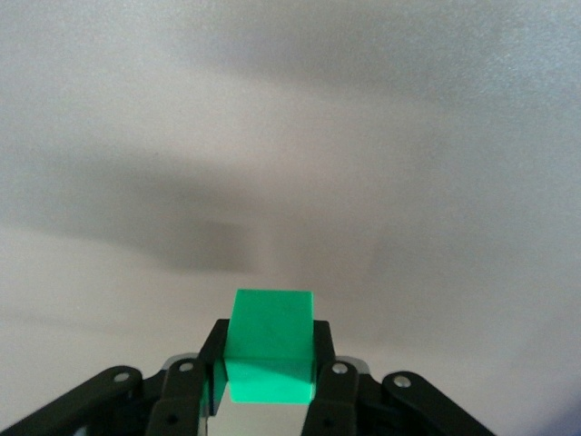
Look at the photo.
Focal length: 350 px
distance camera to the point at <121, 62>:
15 centimetres.
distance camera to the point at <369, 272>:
22 centimetres.
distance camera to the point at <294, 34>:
14 centimetres.
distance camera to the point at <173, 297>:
23 centimetres.
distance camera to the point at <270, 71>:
15 centimetres.
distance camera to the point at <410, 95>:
16 centimetres.
